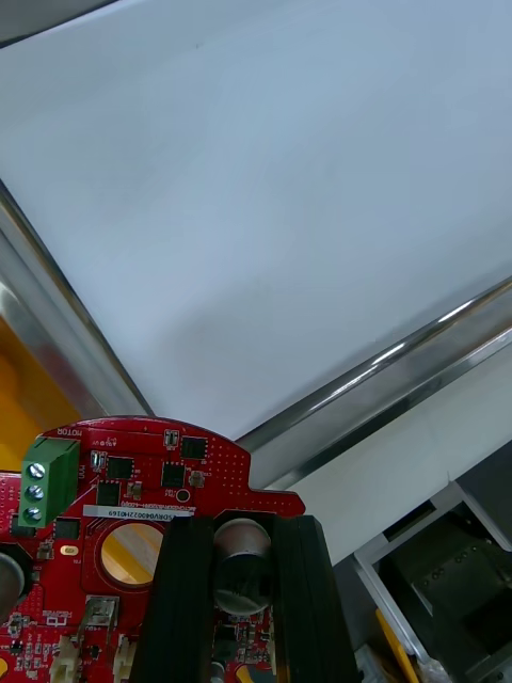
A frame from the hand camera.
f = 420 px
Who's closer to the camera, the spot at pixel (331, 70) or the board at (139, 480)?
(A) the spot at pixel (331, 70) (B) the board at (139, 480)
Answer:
B
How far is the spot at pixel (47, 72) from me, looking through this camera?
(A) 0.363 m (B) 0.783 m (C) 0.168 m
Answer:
C
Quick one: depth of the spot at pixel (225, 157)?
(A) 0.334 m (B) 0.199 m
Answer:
B
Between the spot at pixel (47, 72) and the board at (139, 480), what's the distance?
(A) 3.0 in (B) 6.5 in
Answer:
B
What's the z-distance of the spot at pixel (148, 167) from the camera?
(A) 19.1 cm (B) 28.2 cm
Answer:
A
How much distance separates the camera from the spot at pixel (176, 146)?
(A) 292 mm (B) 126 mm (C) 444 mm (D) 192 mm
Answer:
D
